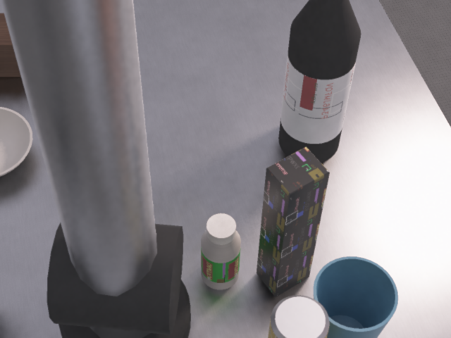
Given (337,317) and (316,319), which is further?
(337,317)

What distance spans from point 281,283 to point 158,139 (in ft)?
0.858

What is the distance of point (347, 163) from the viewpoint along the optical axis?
103.0 cm

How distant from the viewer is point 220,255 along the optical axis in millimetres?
866

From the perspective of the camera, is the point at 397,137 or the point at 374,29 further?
the point at 374,29

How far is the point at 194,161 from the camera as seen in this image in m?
1.027

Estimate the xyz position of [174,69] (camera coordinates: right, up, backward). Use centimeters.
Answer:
(-6.8, 13.3, -112.0)

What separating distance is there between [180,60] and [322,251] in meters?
0.345

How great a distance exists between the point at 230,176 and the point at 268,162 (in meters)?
0.052

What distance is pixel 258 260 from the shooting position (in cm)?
90.8

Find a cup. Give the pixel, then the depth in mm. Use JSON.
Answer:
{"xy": [356, 297], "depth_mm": 873}

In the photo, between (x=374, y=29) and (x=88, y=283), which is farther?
(x=374, y=29)

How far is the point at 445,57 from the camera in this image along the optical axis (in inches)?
95.71

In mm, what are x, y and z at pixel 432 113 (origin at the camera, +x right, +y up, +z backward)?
(267, 71, -1082)

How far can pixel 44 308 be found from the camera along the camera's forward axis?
35.53 inches

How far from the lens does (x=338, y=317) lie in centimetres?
89.8

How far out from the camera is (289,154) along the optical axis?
103.0 cm

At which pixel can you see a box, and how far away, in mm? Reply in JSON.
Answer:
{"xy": [290, 220], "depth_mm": 800}

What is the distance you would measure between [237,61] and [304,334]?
0.489m
